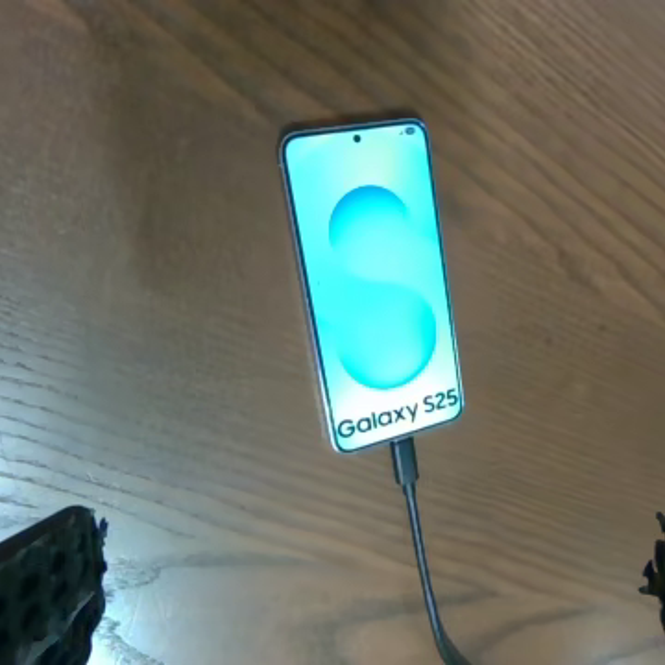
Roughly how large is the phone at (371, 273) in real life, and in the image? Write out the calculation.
Real size: about 14.4 cm
Edge pixels: (351, 126), (394, 439)
Size in pixels = sqrt((394 - 351)^2 + (439 - 126)^2) = 316 px
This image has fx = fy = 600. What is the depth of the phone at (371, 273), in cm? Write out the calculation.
Distance from the camera = focal length * real size / size in pixels = 600 * 14.4 / 316 = 27.3 cm
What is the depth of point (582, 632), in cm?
37.1
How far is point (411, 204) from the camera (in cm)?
27.5
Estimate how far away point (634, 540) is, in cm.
37.8
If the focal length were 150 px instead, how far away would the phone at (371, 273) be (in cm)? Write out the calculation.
Distance from the camera = focal length * real size / size in pixels = 150 * 14.4 / 316 = 6.8 cm
